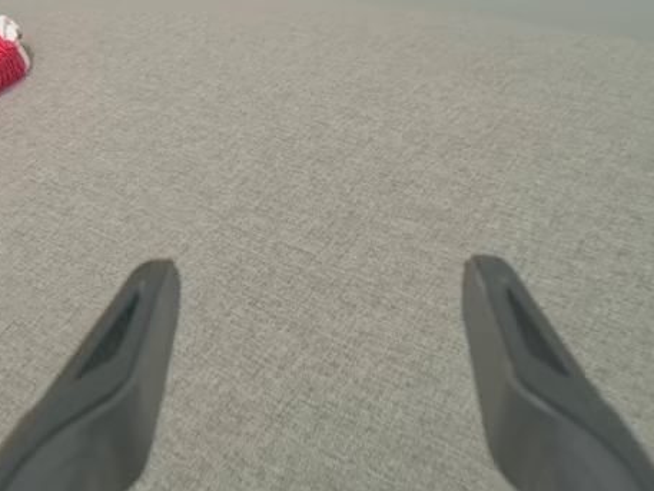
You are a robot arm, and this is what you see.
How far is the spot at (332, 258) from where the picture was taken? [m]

0.234

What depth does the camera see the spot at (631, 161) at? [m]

0.249

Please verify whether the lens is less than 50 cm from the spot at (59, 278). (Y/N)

Y

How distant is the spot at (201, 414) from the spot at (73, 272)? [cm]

8.4

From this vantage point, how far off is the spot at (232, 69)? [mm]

347

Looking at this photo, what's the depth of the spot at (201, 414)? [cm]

20.0

